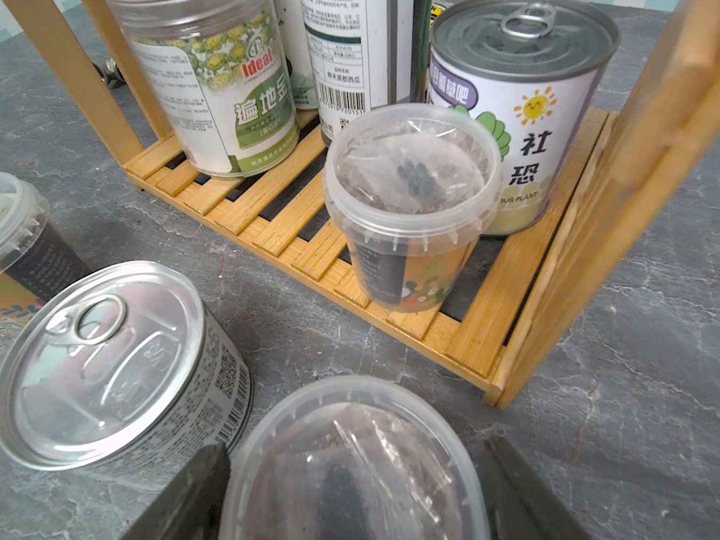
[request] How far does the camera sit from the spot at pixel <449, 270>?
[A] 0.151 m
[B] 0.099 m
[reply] [A] 0.151 m
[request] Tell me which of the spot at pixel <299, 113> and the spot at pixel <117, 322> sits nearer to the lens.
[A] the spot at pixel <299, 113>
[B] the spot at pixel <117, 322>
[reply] [B] the spot at pixel <117, 322>
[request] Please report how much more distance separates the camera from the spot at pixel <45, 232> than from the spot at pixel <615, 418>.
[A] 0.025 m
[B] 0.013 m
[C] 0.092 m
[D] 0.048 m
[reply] [A] 0.025 m
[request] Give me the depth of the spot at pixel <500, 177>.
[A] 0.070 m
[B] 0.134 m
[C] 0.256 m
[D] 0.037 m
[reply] [B] 0.134 m
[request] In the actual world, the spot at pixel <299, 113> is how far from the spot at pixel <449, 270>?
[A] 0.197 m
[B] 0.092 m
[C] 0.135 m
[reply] [A] 0.197 m
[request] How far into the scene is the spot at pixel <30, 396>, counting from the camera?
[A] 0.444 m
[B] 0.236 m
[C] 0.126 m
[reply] [C] 0.126 m
